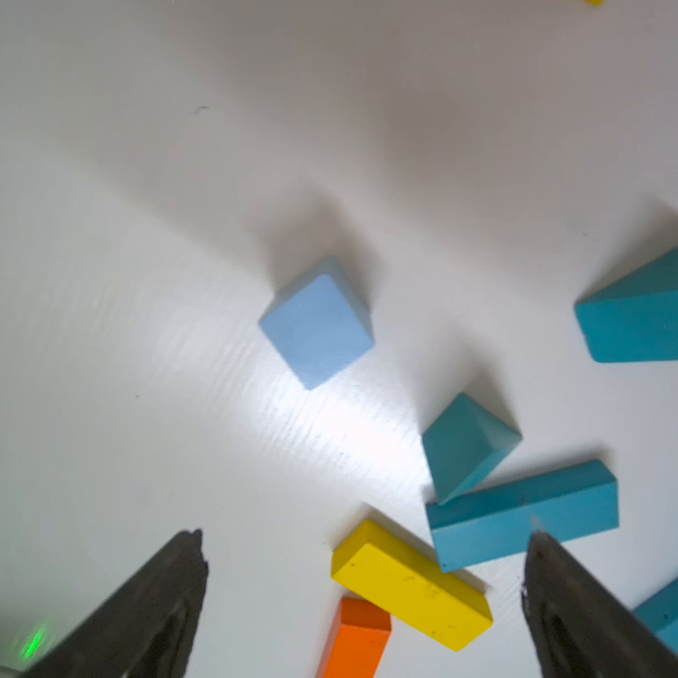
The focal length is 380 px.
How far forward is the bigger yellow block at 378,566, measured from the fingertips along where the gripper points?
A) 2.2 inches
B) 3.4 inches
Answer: A
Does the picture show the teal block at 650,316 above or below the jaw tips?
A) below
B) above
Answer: B
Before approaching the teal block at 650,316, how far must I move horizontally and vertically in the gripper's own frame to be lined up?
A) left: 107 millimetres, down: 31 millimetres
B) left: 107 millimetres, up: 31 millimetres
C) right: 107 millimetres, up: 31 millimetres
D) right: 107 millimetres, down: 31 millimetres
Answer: C
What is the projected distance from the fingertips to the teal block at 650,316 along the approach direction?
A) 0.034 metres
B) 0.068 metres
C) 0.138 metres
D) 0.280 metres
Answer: B
